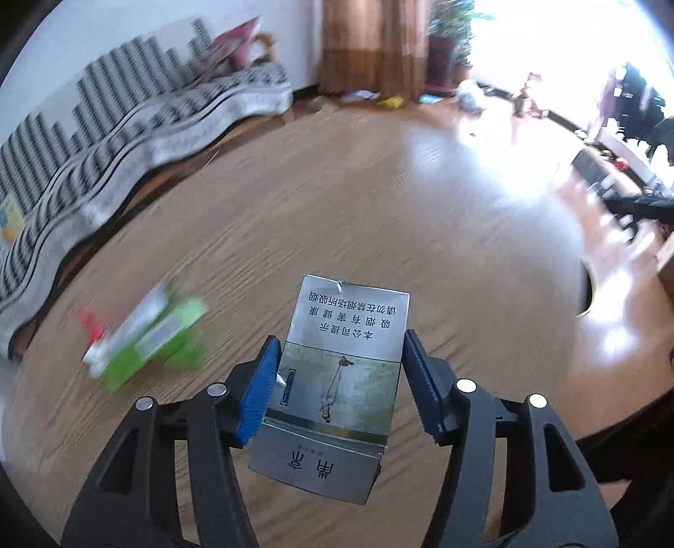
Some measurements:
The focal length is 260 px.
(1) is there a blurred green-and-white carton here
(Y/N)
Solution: Y
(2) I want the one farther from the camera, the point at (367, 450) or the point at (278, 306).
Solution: the point at (278, 306)
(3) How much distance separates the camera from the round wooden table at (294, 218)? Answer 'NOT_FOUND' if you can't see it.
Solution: roughly 27.2 centimetres
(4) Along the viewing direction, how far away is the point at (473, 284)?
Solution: roughly 21.1 centimetres
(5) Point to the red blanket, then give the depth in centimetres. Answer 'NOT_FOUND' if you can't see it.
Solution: NOT_FOUND
